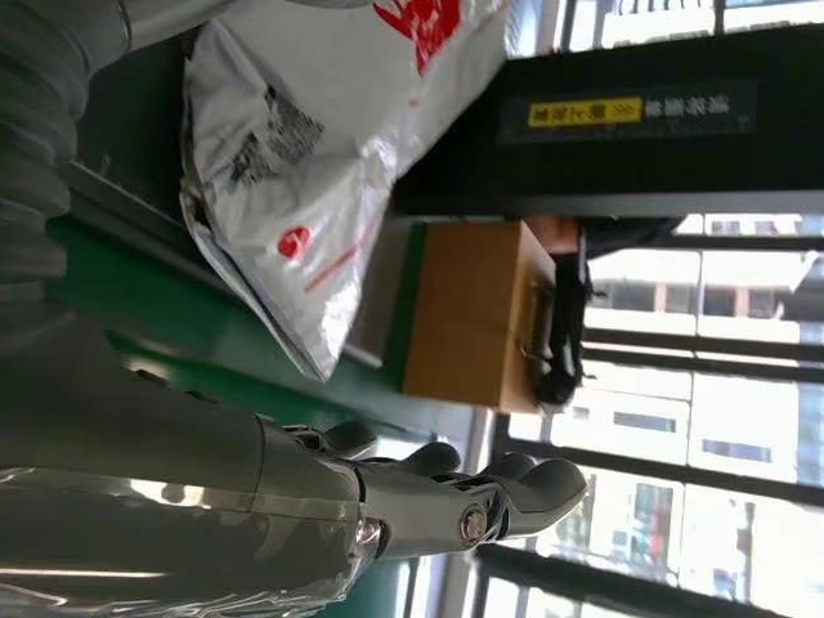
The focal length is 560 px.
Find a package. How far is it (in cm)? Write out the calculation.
Pixel: (307, 169)
Edge pixels: (185, 66), (396, 182)
Apparent size = √((396 - 185)² + (182 - 66)²) = 241 px
Real size ≈ 13.0 cm
Distance = focal length × real size / apparent size = 560 × 13.0 / 241 = 30.2 cm
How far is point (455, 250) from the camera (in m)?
0.636
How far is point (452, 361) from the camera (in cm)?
62.0
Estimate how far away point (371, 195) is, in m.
0.331
